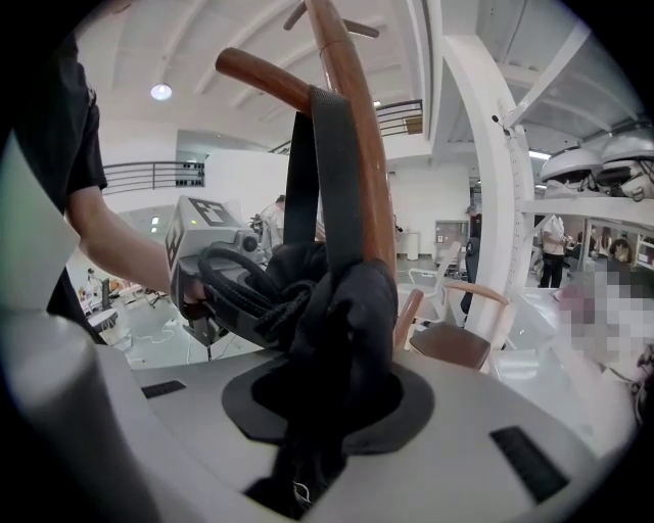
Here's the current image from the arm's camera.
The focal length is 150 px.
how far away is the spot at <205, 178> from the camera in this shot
The spot at <205, 178> sits about 408.1 centimetres away.

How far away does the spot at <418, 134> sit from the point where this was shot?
It's roughly 240.4 centimetres from the lens.

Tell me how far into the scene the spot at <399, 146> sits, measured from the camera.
Roughly 268.7 centimetres.

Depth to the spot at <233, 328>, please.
About 11.7 centimetres from the camera.

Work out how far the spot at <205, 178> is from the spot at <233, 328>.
Roughly 639.0 centimetres.

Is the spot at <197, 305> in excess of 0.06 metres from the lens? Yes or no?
Yes

